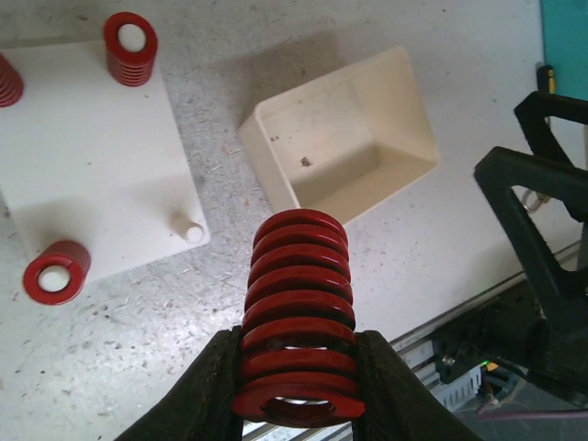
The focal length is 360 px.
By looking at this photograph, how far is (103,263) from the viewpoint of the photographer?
10.10 inches

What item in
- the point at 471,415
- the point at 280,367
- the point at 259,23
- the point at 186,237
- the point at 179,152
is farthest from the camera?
the point at 471,415

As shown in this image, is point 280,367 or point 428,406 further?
point 280,367

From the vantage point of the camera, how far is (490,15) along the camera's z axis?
16.97 inches

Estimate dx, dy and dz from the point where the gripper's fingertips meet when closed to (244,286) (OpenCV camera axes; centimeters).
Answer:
(-5.0, 2.1, 22.6)

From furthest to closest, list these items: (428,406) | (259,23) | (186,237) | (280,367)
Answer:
(259,23) > (186,237) > (280,367) > (428,406)

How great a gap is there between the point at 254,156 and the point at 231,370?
235mm

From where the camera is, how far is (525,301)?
45.4cm

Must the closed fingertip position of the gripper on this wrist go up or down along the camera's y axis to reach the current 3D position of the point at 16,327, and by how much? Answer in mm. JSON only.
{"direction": "down", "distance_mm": 38}

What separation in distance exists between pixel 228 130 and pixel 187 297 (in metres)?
0.144

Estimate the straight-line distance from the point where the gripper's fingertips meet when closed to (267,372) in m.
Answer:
0.017

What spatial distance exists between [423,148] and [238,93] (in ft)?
0.559

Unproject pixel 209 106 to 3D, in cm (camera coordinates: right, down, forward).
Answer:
(-7.5, -9.8, 29.5)

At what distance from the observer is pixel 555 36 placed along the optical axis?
46.3cm

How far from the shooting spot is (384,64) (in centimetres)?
30.5

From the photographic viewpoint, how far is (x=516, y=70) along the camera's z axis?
46.2 centimetres

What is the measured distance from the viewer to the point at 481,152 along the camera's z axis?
0.444 meters

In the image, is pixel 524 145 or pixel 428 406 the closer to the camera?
pixel 428 406

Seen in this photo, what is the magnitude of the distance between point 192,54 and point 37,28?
4.04 inches

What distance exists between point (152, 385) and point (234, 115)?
235 millimetres

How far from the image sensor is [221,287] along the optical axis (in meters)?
0.312

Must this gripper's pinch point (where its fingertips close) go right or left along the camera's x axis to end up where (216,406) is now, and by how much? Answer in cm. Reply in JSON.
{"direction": "left", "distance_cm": 1.7}

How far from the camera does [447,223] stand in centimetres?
42.7

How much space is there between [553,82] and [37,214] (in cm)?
60.3

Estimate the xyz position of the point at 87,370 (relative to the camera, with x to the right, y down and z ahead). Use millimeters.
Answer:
(-162, 111, 270)

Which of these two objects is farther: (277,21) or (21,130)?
(277,21)

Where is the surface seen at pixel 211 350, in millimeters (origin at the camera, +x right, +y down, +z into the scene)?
(-20, 28, 79)
